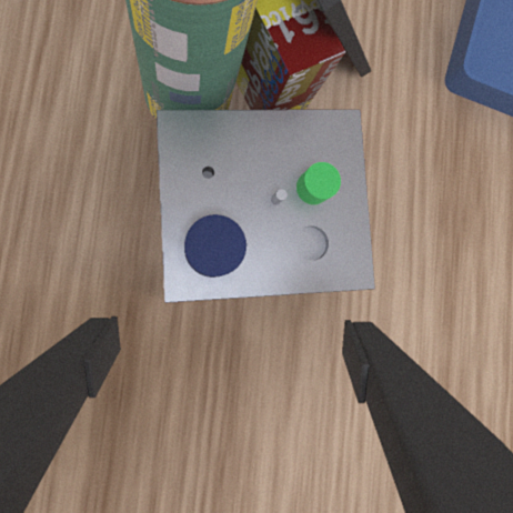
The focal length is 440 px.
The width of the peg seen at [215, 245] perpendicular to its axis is 2.8 cm.
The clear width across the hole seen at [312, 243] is 1.8 cm.
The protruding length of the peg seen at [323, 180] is 1.6 cm.
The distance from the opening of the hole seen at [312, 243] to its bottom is 0.5 cm.
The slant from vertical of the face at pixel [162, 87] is 0°.
